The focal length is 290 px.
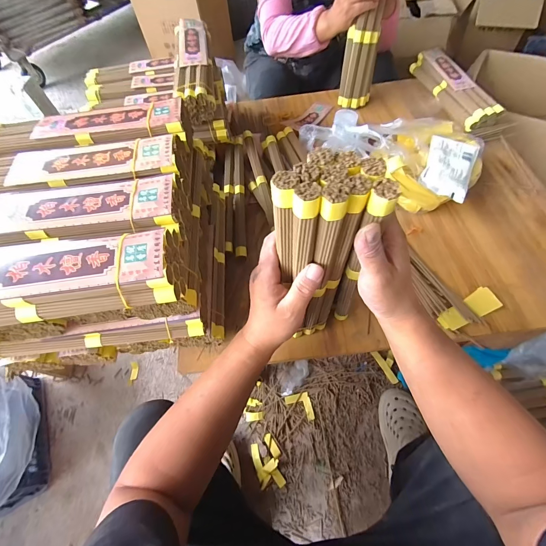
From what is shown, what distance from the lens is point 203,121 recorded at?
58.1cm

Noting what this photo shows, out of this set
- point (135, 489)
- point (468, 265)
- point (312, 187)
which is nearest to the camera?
point (312, 187)

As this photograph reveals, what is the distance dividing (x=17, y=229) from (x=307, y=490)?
0.811 m

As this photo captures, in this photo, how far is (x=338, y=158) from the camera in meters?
0.248

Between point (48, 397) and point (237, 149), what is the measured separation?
0.914 m

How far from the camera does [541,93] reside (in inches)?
40.10

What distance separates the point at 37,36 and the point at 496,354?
2593mm

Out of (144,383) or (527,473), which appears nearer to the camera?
(527,473)

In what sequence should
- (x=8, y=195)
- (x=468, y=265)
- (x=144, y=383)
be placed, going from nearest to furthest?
(x=8, y=195) < (x=468, y=265) < (x=144, y=383)

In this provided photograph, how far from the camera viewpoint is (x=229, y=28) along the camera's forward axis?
5.713ft

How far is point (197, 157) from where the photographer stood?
0.474 meters

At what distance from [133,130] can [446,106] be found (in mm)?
774

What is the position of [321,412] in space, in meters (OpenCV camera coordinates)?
(0.136, 0.391, 0.803)

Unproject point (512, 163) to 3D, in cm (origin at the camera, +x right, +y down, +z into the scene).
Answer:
(53.4, -24.5, 64.2)

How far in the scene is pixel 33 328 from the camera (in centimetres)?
34.9

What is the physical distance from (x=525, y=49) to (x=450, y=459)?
5.841 feet

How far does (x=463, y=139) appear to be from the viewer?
61.9 cm

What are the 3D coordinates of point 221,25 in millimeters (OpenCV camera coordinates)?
(-308, -1471, 1711)

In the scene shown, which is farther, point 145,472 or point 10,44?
point 10,44

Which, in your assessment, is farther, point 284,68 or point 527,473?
point 284,68

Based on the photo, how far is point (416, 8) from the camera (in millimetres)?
1263

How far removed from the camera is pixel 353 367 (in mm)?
861

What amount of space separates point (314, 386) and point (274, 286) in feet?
2.026
